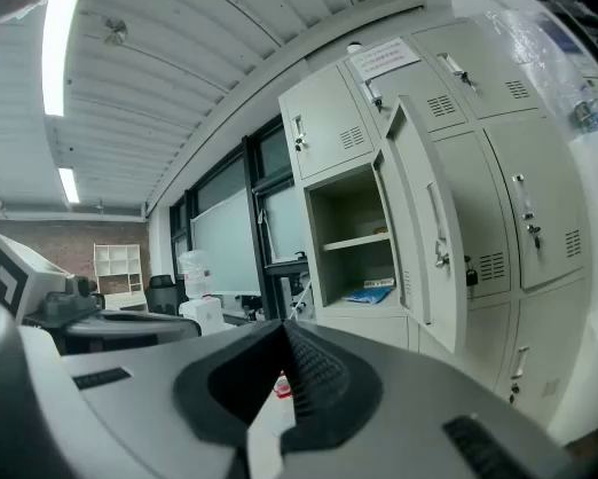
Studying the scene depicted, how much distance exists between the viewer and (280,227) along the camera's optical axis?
1.646 metres

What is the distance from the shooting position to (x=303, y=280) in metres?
1.654

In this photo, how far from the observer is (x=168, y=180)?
243.1cm

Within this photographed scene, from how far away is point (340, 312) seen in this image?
533mm

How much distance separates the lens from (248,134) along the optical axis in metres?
1.839

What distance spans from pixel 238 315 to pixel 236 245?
3.085 feet

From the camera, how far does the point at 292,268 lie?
148.2 cm

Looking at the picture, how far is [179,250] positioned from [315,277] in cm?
345.2

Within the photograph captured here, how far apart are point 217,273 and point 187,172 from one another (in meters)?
1.647

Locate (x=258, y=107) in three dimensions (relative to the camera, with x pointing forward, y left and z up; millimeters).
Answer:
(1478, 393, 1356)

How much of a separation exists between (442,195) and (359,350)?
0.844ft

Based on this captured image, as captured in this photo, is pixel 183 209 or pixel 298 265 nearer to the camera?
pixel 298 265

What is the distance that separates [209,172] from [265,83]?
64.03 inches

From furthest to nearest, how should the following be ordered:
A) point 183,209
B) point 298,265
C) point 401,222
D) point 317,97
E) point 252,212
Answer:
point 183,209 > point 252,212 > point 298,265 > point 317,97 > point 401,222

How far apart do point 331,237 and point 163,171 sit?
3.296 metres

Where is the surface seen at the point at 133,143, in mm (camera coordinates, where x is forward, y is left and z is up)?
(1571, 2230, 1313)

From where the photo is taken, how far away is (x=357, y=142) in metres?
0.492

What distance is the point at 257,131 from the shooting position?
181.1 centimetres

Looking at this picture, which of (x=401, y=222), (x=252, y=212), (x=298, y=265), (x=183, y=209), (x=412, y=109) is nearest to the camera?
(x=412, y=109)

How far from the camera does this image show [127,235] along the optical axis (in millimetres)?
3009

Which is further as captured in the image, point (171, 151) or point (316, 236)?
point (171, 151)

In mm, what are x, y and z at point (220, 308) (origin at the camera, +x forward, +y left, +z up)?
(1492, 738, -668)

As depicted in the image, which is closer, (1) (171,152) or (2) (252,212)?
(2) (252,212)
